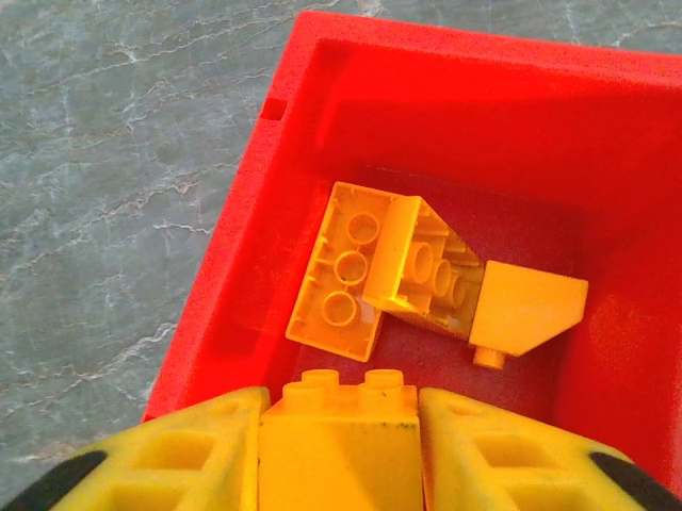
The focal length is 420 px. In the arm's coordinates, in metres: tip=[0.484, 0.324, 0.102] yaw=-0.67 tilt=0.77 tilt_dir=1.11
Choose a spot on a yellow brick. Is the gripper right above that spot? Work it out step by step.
Yellow brick: pixel (339, 427)
Spot straight below the gripper: (347, 408)
Error right in the image ≈ 0.001 m
Error up in the image ≈ -0.003 m
Image right, in the arm's axes = (cos(yaw), sin(yaw)) = (cos(-0.67), sin(-0.67)) = (0.784, -0.621)
Image up, in the arm's axes = (-sin(yaw), cos(yaw)) = (0.621, 0.784)
Move = error right · image right + error up · image up = 0.001 · (0.784, -0.621) + (-0.003) · (0.621, 0.784) = (-0.001, -0.003) m
New position = tip + move = (0.484, 0.324) + (-0.001, -0.003) = (0.483, 0.321) m
Length of the move = √((-0.001)² + (-0.003)²) = 0.003 m
Lined up (within 0.02 m)? 0.003 < 0.02, so yes
